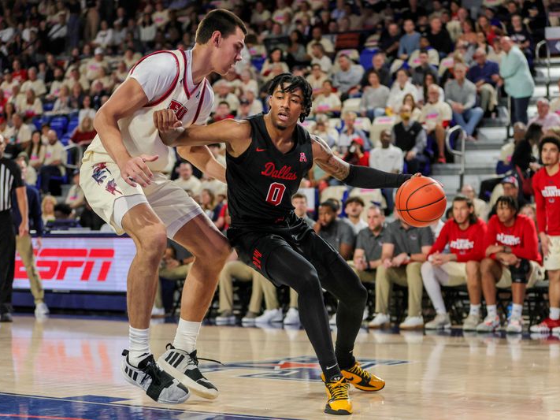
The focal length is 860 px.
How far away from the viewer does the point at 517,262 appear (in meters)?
9.06

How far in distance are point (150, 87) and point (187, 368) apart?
5.01 ft

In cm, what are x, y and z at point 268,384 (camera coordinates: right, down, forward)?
(-7, 102, 501)

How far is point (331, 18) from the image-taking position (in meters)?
17.3

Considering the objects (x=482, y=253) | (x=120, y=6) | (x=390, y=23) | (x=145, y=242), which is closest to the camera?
(x=145, y=242)

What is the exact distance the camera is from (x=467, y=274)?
30.4 ft

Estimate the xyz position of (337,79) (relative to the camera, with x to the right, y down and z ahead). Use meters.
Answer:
(1.04, -2.35, 15.46)

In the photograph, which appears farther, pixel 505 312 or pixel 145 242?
pixel 505 312

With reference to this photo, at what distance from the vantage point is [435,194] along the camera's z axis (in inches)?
188

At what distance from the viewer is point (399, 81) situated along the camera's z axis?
1380cm

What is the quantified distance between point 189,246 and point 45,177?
1177cm

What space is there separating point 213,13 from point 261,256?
1.39m

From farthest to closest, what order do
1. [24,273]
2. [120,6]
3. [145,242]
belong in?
[120,6]
[24,273]
[145,242]

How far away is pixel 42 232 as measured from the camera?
11376 mm

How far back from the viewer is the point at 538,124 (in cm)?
1140

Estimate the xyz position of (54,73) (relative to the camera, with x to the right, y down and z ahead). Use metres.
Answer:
(-5.19, -3.14, 19.73)

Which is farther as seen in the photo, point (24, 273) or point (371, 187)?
point (24, 273)

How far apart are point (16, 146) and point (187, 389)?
1422cm

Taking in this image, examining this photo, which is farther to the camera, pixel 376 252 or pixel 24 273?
pixel 24 273

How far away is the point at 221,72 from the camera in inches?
190

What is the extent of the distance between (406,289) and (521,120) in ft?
13.5

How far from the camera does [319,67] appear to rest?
15333mm

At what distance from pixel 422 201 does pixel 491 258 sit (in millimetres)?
4708
